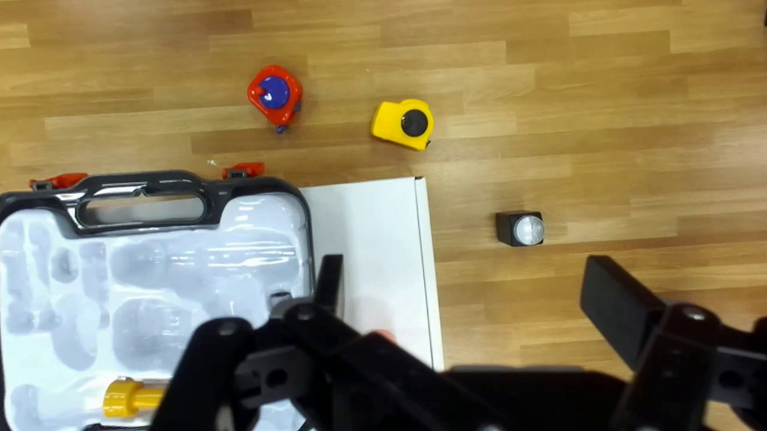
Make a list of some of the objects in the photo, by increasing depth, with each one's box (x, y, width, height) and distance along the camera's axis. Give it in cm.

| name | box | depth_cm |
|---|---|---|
| black plastic tool case | [0, 171, 315, 260] | 36.7 |
| black cube with knob | [496, 211, 49, 36] | 45.6 |

